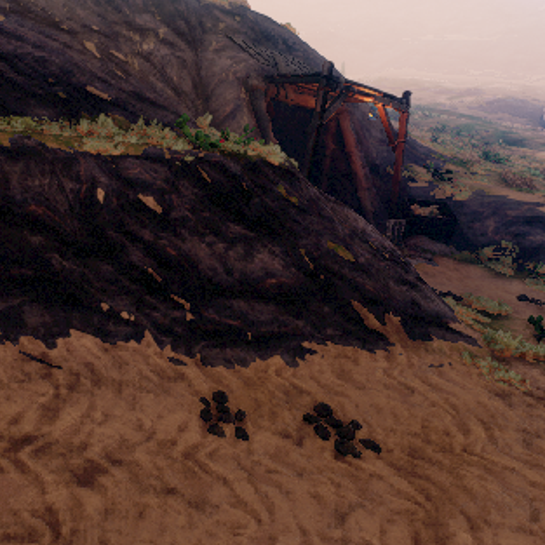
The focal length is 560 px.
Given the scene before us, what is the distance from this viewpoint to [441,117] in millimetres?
51145

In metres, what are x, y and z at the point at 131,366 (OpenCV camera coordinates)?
(-1.42, 0.90, 5.53)

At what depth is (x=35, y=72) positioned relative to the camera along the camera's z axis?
376 inches

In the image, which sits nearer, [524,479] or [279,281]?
[524,479]

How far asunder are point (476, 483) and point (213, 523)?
249cm

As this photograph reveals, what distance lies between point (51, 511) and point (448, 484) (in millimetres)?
3280

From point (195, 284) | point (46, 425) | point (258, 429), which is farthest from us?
point (195, 284)

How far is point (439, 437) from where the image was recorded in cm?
607

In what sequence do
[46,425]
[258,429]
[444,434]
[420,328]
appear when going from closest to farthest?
[46,425] < [258,429] < [444,434] < [420,328]

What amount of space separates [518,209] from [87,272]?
16.6 m

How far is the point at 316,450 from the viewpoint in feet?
17.7

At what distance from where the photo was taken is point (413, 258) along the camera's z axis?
1634 centimetres

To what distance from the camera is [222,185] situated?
8261 millimetres

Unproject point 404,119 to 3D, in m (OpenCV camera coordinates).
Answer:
(4.19, -5.04, 18.19)

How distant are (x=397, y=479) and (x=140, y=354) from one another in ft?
8.68

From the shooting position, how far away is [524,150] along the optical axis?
40147 mm

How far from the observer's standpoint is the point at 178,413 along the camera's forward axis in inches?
204

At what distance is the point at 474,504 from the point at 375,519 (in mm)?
1016

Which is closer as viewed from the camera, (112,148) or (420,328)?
(112,148)

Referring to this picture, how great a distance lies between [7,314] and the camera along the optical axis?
5378mm

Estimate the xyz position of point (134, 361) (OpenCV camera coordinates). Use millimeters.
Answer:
(-1420, 874, 5674)

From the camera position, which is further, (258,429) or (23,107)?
(23,107)

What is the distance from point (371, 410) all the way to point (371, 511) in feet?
5.84
